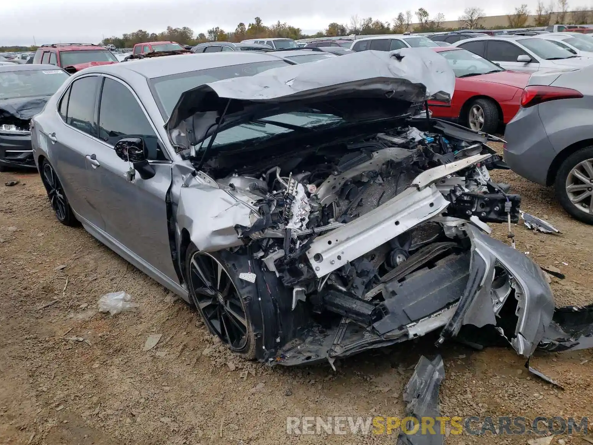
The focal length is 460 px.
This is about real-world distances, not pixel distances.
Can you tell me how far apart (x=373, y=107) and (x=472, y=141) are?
2.65ft

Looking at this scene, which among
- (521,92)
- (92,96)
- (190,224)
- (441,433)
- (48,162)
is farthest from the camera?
(521,92)

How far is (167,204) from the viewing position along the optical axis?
2925 millimetres

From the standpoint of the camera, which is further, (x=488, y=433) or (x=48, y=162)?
(x=48, y=162)

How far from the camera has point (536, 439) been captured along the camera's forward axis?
221 cm

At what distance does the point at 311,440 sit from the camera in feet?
7.71

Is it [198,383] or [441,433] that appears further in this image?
[198,383]

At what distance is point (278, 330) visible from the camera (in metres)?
2.55

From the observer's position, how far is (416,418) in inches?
90.1

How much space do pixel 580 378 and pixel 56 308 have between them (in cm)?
374

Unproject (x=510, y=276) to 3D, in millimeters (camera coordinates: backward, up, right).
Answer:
(-2454, -284, 1134)

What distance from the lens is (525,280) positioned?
2427 millimetres

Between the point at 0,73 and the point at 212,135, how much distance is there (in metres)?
7.90

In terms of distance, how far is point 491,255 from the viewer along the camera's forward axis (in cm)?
247

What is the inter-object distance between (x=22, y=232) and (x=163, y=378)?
135 inches

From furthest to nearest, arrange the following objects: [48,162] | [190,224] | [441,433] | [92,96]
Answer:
[48,162] → [92,96] → [190,224] → [441,433]

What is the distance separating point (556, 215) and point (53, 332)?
463 cm

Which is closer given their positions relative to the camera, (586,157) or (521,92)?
(586,157)

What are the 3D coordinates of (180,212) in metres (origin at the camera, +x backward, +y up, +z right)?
(-2.78, 0.06, -0.70)

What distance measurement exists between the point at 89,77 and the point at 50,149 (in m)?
0.98

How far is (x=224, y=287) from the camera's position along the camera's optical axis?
2.78 metres

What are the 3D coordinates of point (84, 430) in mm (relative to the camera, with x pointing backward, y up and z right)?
(-2582, -1160, -1184)

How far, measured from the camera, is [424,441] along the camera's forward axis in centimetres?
217
